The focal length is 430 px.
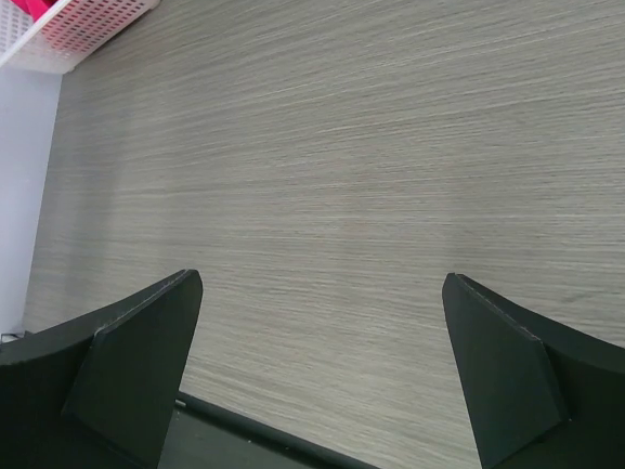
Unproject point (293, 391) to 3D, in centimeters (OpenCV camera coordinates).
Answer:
(-1.7, 14.2, 38.5)

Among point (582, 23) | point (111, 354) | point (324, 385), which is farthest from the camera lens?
point (324, 385)

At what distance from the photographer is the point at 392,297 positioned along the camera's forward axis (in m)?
0.339

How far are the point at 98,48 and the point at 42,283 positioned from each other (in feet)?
1.284

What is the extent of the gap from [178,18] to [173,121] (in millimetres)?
147

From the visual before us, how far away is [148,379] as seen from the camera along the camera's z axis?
0.360 ft

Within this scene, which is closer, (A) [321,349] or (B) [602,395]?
(B) [602,395]

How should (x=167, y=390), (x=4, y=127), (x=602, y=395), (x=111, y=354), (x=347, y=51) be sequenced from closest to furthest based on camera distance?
(x=602, y=395)
(x=111, y=354)
(x=167, y=390)
(x=347, y=51)
(x=4, y=127)

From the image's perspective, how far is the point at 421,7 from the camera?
0.355 metres

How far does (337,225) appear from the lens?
0.378 metres

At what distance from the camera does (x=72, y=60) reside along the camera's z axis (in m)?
0.696

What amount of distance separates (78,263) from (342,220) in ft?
1.518

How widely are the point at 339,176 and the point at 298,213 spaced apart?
0.055m

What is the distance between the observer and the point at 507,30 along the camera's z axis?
309mm

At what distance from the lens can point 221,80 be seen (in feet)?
1.633

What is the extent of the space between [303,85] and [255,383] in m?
0.297

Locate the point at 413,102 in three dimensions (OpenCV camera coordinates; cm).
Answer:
(8.4, -11.0, 34.8)

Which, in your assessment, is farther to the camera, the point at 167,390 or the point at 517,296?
the point at 517,296

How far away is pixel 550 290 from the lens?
0.273 meters

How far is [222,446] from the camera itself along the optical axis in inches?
16.76

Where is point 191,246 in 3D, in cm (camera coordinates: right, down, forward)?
(-13.9, 1.4, 49.1)

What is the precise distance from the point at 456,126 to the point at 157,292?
277 mm
